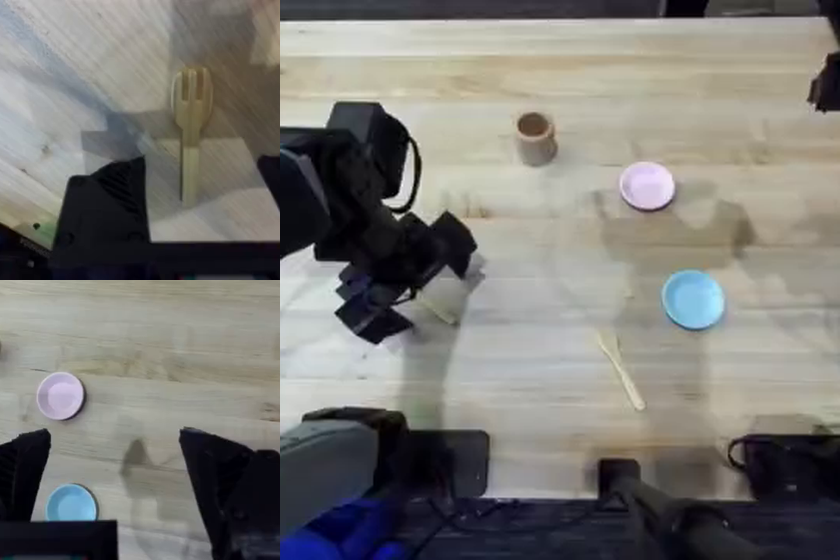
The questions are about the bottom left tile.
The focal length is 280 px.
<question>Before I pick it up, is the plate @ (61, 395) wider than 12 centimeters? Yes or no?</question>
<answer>No.</answer>
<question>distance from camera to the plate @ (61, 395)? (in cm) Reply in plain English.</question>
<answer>Looking through the camera, the plate @ (61, 395) is about 46.4 centimeters away.</answer>
